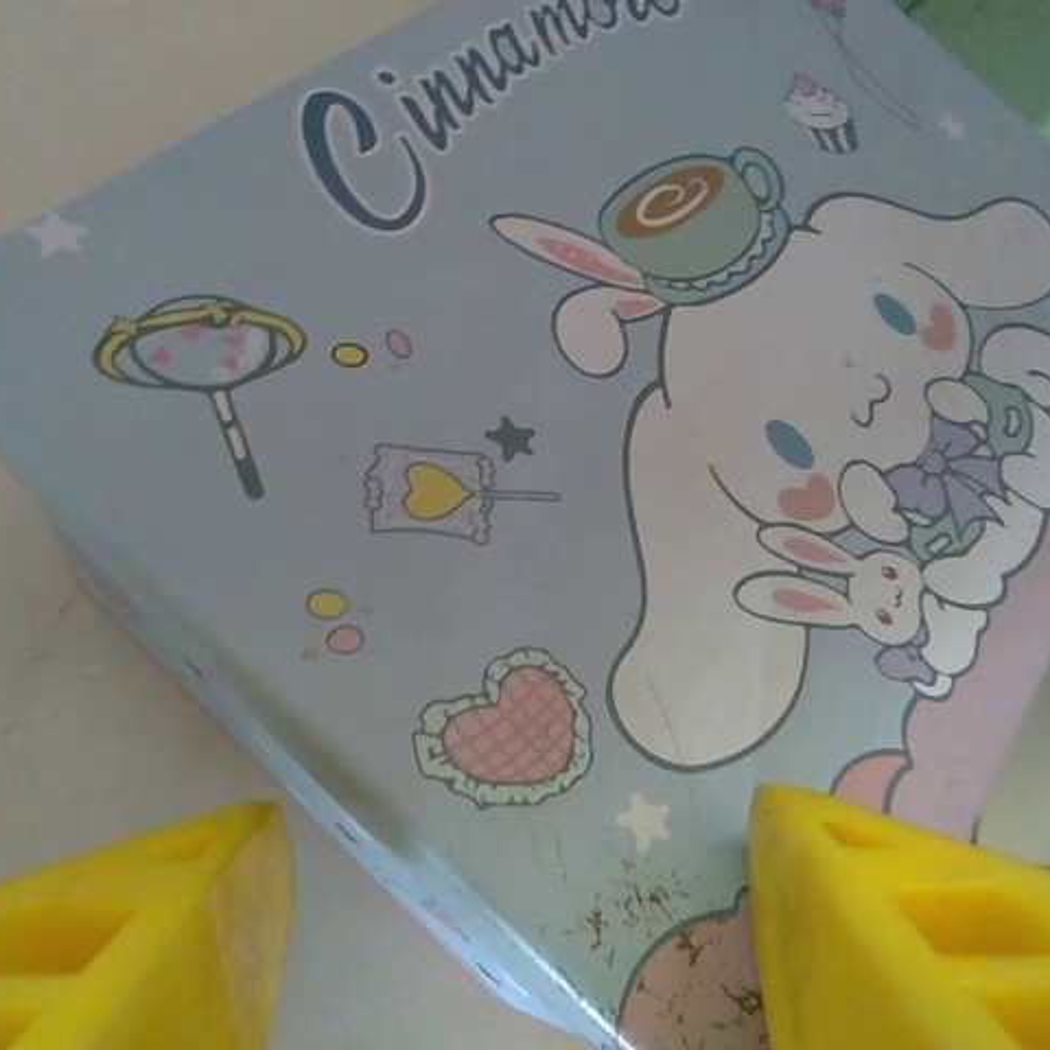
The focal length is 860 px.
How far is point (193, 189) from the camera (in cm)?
10.0
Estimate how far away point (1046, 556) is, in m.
0.121
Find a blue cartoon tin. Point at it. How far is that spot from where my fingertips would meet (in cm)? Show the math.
Where the fingertips would meet: pixel (513, 839), depth ≈ 9.3 cm
Blue cartoon tin: pixel (451, 438), depth ≈ 10.0 cm
Forward = object depth - fingertip depth = 10.0 - 9.3 = 0.7 cm
Right of the fingertips ≈ -0.7 cm
Down from the fingertips ≈ -4.4 cm
Total distance = √(forward² + right² + down²) = √(0.7² + (-0.7)² + (-4.4)²) = 4.5 cm
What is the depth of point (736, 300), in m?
0.119
